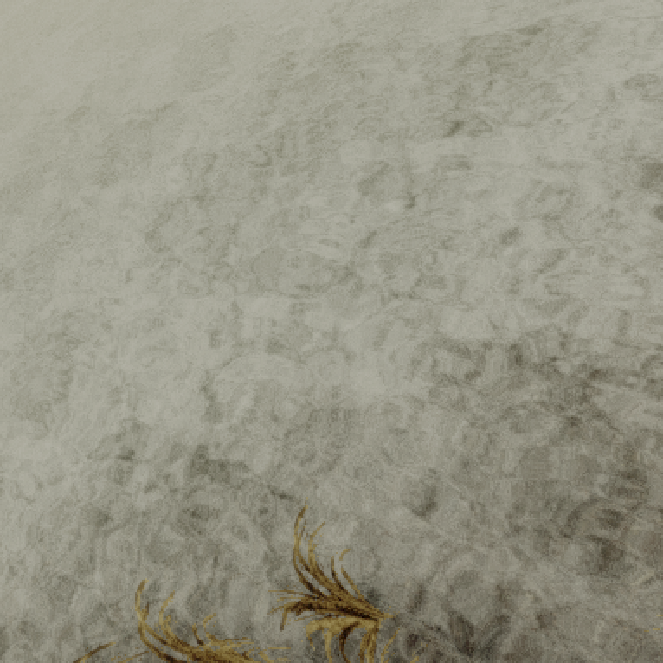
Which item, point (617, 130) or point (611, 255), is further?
point (617, 130)

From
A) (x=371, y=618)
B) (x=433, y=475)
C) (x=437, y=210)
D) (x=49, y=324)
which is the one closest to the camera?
(x=371, y=618)

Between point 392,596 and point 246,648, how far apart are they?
1050mm

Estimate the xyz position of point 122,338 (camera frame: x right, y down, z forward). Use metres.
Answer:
(-2.25, 0.05, 5.92)

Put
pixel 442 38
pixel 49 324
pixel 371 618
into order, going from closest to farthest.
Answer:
1. pixel 371 618
2. pixel 442 38
3. pixel 49 324

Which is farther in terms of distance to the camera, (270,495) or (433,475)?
(270,495)

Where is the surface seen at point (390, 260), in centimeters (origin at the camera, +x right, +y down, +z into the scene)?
(52, -66, 492)

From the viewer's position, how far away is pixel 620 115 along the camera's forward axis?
458cm

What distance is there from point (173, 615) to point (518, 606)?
2.38 meters

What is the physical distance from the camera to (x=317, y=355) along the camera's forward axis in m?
4.80

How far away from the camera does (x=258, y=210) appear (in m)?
5.95

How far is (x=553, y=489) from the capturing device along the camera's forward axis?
365cm

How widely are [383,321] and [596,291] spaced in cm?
160

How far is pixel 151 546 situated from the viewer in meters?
4.64

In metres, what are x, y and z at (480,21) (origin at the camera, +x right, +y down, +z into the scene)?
(1.68, -3.49, 5.85)

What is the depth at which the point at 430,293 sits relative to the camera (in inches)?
182

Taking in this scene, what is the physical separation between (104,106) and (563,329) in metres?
8.27

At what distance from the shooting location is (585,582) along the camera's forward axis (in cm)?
339

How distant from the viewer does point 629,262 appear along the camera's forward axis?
405 centimetres

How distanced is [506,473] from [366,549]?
3.43ft

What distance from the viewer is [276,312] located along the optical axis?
205 inches

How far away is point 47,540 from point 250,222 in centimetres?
350

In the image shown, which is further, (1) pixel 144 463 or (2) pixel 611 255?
(1) pixel 144 463
